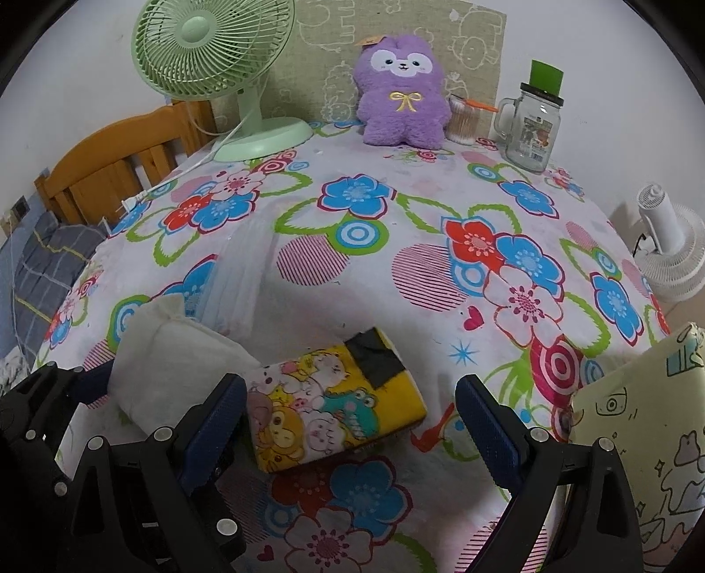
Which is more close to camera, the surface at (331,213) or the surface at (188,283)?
surface at (188,283)

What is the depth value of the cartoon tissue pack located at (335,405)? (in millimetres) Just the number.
109

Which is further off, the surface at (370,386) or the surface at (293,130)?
surface at (293,130)

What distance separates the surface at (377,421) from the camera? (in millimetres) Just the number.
104

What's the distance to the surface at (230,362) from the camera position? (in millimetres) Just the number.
122

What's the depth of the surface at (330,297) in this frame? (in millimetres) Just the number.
176

